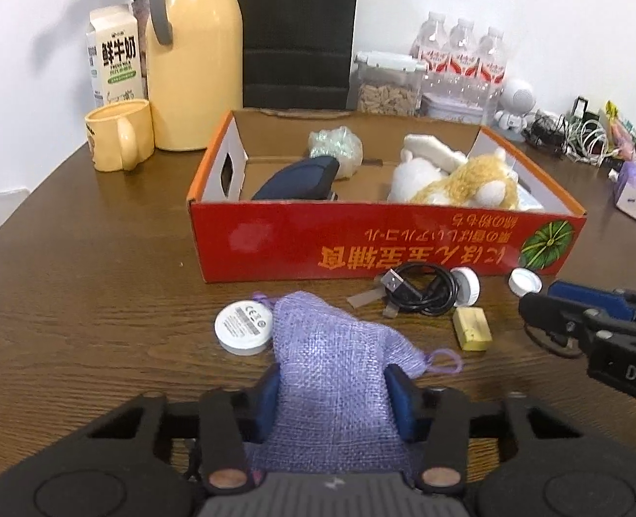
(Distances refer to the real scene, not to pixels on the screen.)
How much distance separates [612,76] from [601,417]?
2.871ft

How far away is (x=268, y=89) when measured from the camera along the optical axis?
1.844 ft

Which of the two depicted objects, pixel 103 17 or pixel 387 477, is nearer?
pixel 387 477

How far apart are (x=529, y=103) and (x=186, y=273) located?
71.2 cm

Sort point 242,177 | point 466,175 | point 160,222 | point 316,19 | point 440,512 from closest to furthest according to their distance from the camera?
point 440,512, point 466,175, point 160,222, point 242,177, point 316,19

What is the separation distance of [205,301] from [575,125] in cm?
83.3

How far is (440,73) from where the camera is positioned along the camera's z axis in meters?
0.598

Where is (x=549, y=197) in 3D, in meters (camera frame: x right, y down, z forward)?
(0.230, -0.065, 0.308)

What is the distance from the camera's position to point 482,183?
24.5 centimetres

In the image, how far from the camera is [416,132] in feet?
1.423

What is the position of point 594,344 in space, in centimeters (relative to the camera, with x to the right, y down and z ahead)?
(11.3, 3.4, 11.4)

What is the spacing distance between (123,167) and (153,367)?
29.9 cm

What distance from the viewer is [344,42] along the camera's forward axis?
0.512m

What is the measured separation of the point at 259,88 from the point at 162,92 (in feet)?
0.614

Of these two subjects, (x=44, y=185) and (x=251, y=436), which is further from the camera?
(x=44, y=185)

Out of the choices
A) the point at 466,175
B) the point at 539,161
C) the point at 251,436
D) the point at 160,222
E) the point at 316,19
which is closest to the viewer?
the point at 251,436

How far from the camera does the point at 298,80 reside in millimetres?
553

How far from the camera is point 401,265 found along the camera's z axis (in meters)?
0.265

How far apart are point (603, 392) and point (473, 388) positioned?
0.117m

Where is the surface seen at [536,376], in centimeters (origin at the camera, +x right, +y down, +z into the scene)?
(15.2, 8.1, 21.2)

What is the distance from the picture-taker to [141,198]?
14.59 inches

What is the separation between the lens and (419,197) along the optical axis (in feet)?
0.941

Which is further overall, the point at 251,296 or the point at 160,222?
the point at 160,222
